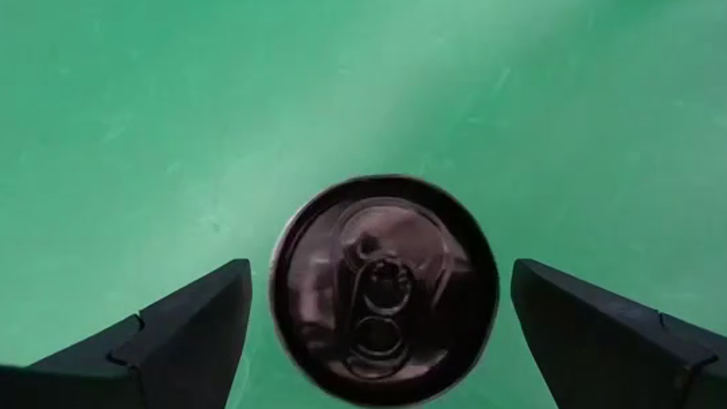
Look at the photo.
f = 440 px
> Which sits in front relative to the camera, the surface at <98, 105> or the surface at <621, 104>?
surface at <98, 105>
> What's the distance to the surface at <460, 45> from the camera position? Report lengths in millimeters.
282
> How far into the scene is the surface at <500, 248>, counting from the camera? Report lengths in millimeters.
269
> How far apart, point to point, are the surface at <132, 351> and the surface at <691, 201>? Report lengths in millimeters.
344
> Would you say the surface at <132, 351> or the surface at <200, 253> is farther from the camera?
surface at <200, 253>
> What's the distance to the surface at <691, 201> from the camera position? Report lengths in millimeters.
296
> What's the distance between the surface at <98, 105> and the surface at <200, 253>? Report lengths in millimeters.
103
